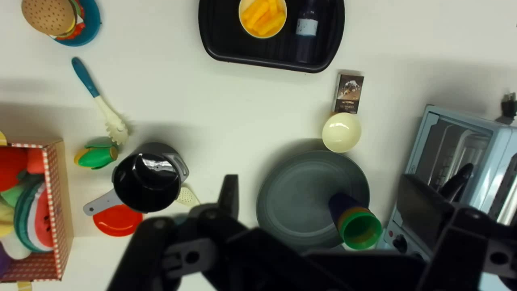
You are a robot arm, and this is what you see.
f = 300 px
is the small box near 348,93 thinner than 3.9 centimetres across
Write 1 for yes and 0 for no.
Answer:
0
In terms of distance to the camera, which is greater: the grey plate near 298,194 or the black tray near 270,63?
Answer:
the grey plate
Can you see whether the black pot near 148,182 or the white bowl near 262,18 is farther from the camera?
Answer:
the black pot
